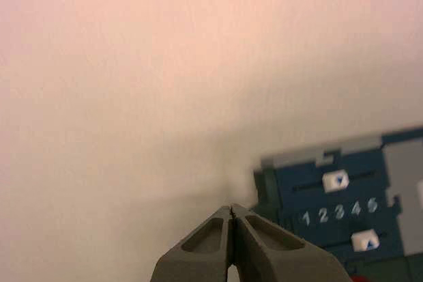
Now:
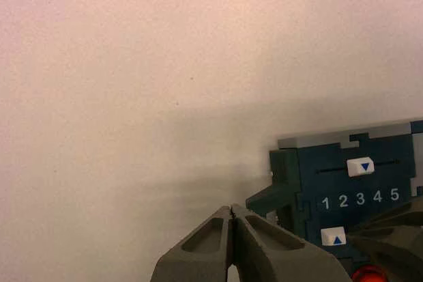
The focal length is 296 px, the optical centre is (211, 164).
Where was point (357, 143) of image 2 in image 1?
[331, 158]
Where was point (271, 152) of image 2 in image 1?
[254, 172]
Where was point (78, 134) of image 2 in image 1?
[69, 164]
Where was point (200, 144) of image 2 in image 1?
[186, 167]
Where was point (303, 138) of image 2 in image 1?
[279, 156]
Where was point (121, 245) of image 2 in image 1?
[114, 271]
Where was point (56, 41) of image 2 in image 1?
[46, 79]
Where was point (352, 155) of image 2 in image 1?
[327, 169]
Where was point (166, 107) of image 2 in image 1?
[152, 134]
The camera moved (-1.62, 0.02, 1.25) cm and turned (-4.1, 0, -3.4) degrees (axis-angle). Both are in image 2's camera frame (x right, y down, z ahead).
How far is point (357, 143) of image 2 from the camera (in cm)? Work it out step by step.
In image 1: (331, 158)
Lens distortion: small
Without the rotation = (331, 158) rotated by (4.1, 0, 3.4) degrees = (332, 144)
Shift in x = 332 - 357 = -25 px
Pixels from centre = 332 - 211 = 121 px
Depth = (focal length * move right - pixels from centre * move ahead) / shift = (296 * (-1.62) - 121 * 1.25) / (-25) = (-479.52 - 151.25) / (-25) = -630.77 / (-25) = 25.2 cm
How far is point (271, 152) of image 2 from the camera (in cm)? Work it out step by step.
In image 1: (254, 172)
Lens distortion: small
Without the rotation = (254, 172) rotated by (4.1, 0, 3.4) degrees = (254, 153)
Shift in x = 254 - 271 = -17 px
Pixels from centre = 254 - 211 = 43 px
Depth = (focal length * move right - pixels from centre * move ahead) / shift = (296 * (-1.62) - 43 * 1.25) / (-17) = (-479.52 - 53.75) / (-17) = -533.27 / (-17) = 31.4 cm
